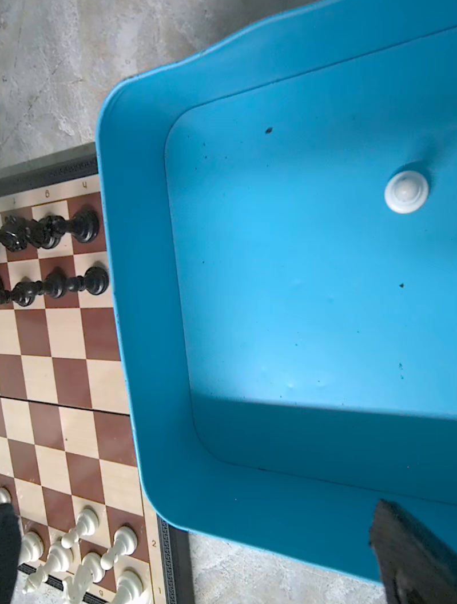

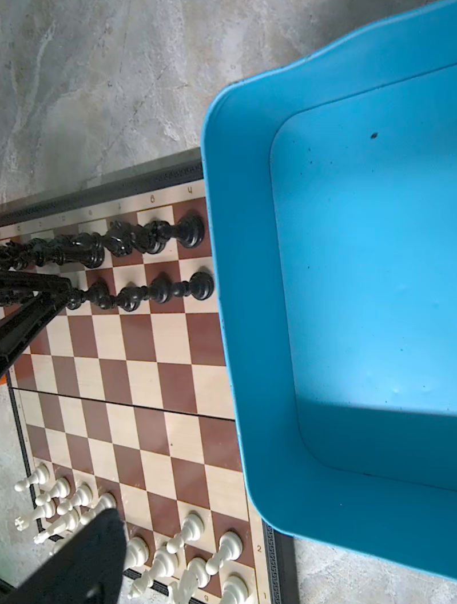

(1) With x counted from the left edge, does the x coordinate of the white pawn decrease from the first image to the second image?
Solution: no
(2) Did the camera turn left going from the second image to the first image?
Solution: no
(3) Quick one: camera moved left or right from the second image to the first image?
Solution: right
